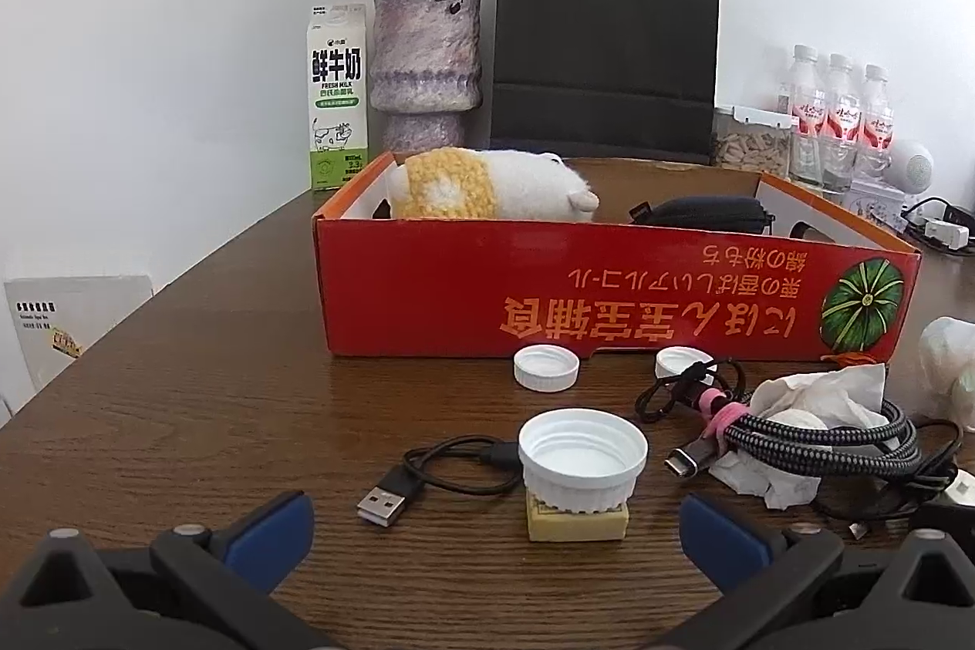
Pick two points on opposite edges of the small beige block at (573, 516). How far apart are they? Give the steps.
Actual span ≈ 3.2 cm
Endpoints: (527, 516), (628, 516)
Span in the image = 628 - 527 = 101 px
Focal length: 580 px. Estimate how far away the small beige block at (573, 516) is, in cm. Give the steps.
Depth = focal length * actual span / span in the image = 580 * 3.2 / 101 = 18.4 cm
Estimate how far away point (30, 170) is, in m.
0.754
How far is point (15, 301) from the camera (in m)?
0.868
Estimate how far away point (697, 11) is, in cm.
53.4
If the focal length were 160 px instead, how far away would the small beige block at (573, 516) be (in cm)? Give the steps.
Depth = focal length * actual span / span in the image = 160 * 3.2 / 101 = 5.1 cm
